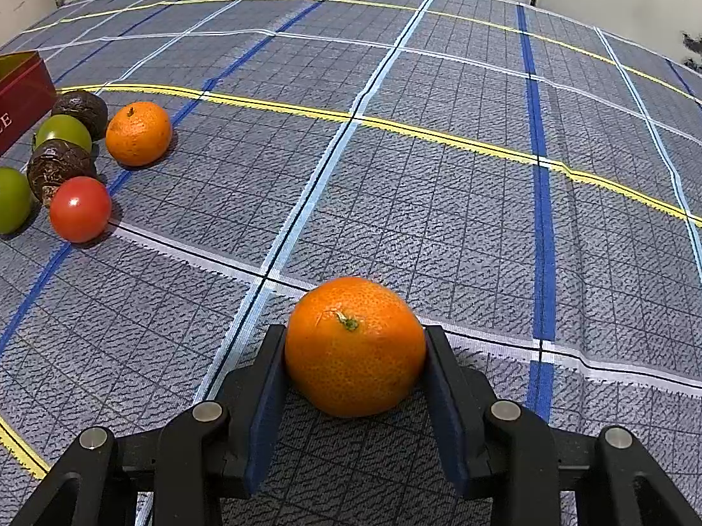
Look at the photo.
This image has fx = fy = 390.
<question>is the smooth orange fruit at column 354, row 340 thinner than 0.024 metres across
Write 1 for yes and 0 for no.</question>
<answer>0</answer>
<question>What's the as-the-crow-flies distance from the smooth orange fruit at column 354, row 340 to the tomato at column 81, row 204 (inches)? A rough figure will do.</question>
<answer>5</answer>
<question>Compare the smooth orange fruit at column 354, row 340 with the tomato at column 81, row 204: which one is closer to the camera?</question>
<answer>smooth orange fruit</answer>
